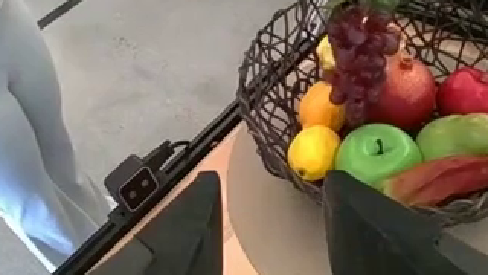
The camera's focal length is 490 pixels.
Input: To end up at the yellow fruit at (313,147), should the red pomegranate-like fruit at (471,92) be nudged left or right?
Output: left
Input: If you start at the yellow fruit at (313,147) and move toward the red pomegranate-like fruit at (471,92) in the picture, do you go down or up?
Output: up
